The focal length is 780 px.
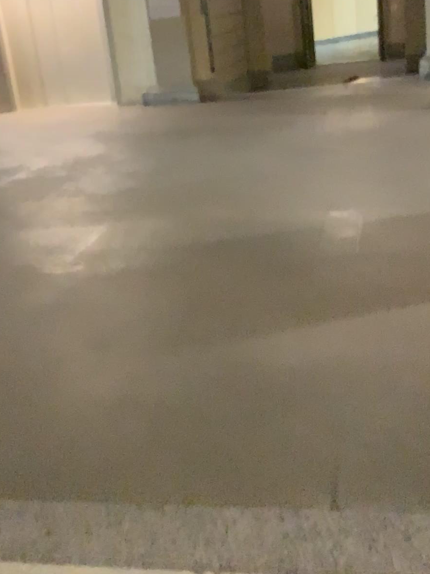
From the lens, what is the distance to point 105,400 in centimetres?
274

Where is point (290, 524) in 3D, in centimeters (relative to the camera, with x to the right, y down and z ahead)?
(19, 60, 200)

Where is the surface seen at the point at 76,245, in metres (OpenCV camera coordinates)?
(-0.82, -0.25, 4.60)

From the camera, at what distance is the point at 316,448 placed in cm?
231

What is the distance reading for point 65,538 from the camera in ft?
6.71

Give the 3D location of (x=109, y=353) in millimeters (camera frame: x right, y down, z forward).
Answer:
(-422, 265, 3116)

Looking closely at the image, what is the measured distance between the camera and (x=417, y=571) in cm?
179

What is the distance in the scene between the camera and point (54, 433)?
2560 millimetres

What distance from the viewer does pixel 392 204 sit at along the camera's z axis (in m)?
4.62

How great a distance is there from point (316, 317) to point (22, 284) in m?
1.64

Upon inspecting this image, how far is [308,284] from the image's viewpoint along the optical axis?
357 centimetres

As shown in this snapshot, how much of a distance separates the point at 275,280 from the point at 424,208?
130 cm

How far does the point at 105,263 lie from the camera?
4.22 metres

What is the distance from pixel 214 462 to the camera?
2297 mm

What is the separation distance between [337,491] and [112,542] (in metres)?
0.60
